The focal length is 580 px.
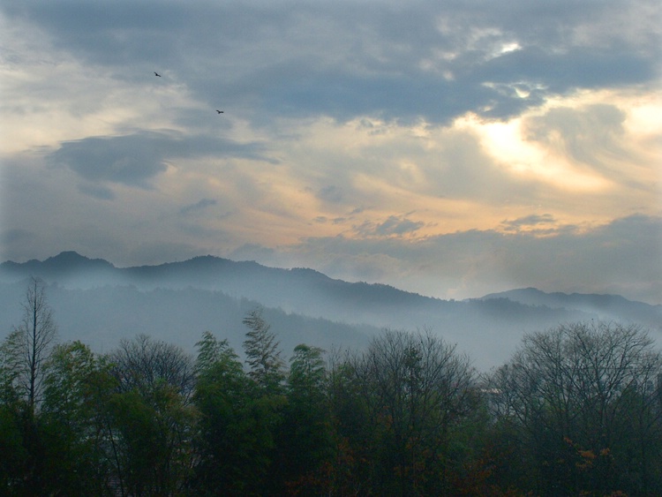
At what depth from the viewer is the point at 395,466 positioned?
28.0 m

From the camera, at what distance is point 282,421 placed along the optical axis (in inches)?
1047

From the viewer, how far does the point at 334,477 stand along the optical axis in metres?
25.0

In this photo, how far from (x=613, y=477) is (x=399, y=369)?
427 inches

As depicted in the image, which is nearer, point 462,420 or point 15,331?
point 15,331

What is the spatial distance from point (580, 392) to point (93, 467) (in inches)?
892

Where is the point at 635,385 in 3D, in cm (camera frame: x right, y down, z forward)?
(1534, 690, 2941)

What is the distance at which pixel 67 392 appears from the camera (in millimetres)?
21109

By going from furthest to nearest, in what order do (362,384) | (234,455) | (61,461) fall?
1. (362,384)
2. (234,455)
3. (61,461)

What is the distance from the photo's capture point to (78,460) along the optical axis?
19578 millimetres

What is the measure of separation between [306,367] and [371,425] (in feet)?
14.2

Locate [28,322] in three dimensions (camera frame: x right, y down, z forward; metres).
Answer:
(-14.95, 3.67, 28.83)

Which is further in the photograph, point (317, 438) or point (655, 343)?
point (655, 343)

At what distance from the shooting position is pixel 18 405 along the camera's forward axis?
19.0m

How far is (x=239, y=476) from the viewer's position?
80.0 ft

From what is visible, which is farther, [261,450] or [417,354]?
[417,354]

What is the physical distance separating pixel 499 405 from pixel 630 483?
17940 mm

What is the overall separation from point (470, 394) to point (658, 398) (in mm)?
9224

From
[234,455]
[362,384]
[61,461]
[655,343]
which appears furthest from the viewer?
[655,343]

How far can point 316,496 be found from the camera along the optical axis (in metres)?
25.2

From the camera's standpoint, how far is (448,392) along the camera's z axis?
30688mm

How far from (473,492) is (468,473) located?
43.8 inches

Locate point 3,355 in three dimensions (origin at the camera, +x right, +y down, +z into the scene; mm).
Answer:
(-12833, 4180, 22812)
